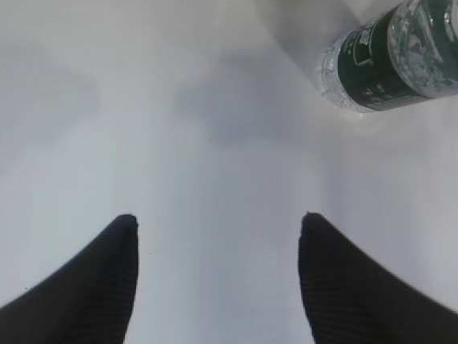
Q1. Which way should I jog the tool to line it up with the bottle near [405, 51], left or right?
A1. Right

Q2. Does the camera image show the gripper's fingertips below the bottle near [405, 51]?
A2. Yes

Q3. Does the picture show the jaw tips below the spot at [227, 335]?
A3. No

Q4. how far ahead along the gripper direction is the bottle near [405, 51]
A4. 93 mm

